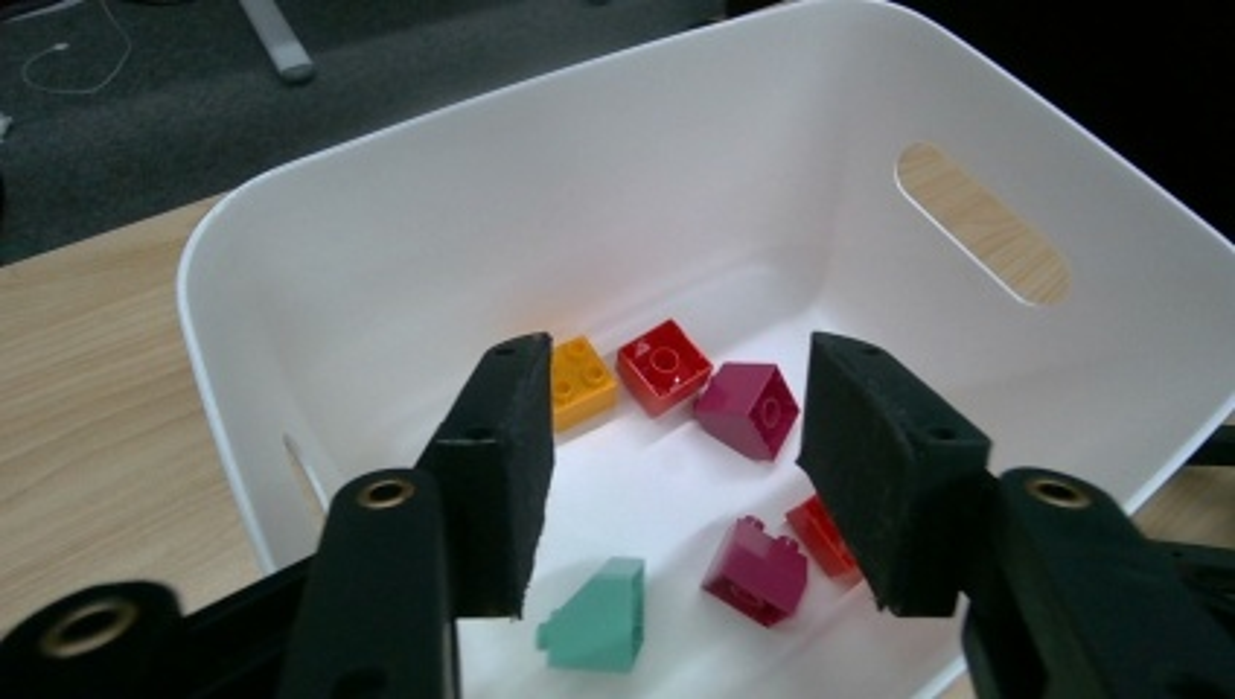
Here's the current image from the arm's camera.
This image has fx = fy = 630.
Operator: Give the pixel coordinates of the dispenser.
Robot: No dispenser in view.
Operator: Where in the image do you see the mint green sloped brick, and how far from the camera (in m)?
Robot: (598, 624), 0.23 m
